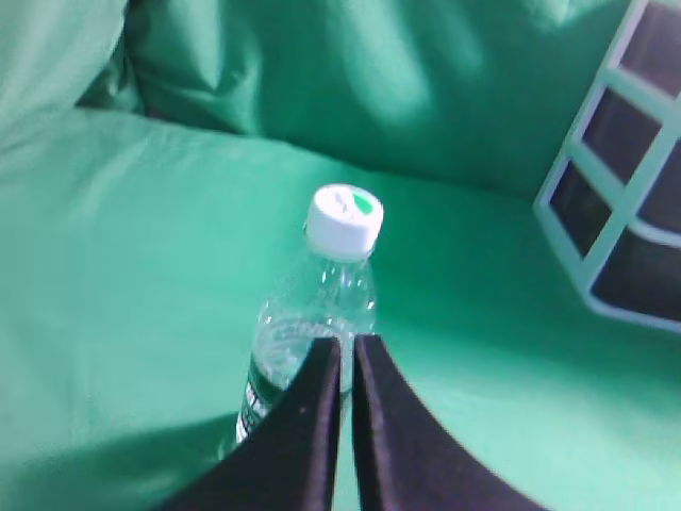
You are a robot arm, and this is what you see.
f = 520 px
What width must the gripper clear to close on the white cap, in m? Roughly is fine.

around 0.03 m

